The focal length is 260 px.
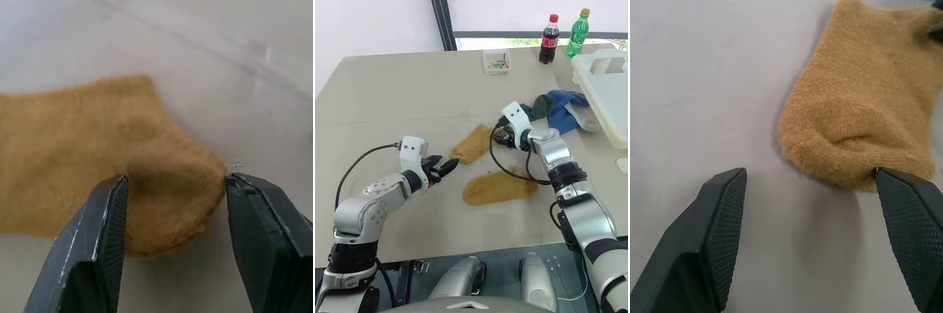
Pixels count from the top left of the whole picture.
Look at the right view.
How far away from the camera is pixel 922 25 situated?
168 mm

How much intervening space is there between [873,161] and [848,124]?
0.020 meters

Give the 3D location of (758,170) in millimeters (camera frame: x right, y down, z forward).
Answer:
(-12, 6, 109)

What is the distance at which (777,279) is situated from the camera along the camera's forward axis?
3.65 inches

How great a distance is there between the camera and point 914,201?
7.3cm

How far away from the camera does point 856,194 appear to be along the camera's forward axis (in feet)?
0.365

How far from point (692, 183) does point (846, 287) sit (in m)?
0.073

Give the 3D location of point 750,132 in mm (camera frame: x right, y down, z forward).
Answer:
(-16, -11, 116)

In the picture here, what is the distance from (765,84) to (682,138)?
49mm

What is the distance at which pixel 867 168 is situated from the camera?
10.6cm

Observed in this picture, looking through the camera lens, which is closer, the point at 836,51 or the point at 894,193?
the point at 894,193

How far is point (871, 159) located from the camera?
0.106 meters

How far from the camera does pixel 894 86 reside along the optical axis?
0.485 ft

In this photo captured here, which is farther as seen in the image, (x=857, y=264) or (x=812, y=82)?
(x=812, y=82)

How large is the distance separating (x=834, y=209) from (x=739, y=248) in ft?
0.137

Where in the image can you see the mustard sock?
[865,124]

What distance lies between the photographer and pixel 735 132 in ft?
0.382

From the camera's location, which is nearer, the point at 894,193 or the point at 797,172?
the point at 894,193
